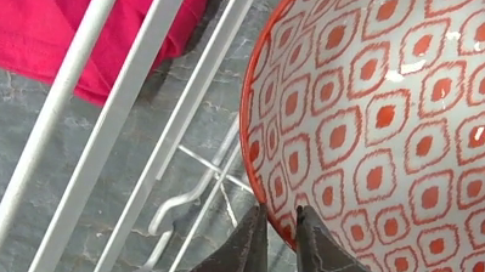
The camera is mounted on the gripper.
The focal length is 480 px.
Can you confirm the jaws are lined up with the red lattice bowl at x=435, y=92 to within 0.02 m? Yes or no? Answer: no
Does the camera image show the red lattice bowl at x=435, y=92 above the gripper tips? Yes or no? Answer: yes
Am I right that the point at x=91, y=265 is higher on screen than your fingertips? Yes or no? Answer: no
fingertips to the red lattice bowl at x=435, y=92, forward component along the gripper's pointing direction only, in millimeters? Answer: 38 mm
